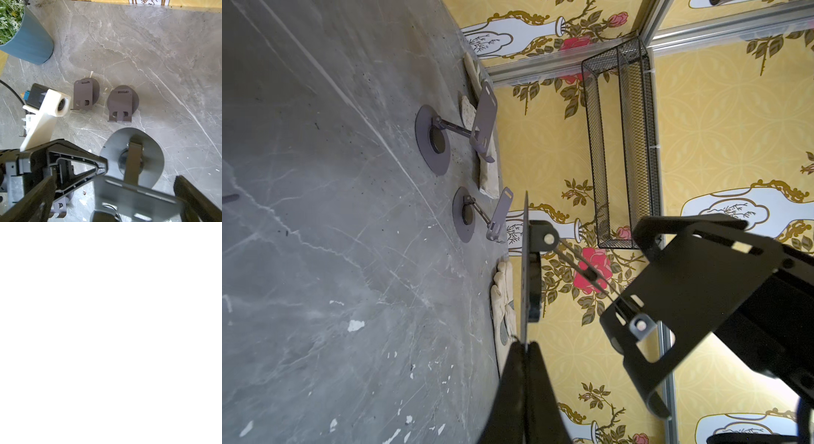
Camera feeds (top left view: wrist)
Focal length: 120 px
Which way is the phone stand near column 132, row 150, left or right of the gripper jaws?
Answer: right
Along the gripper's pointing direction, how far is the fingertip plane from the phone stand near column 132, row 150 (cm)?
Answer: 5.2
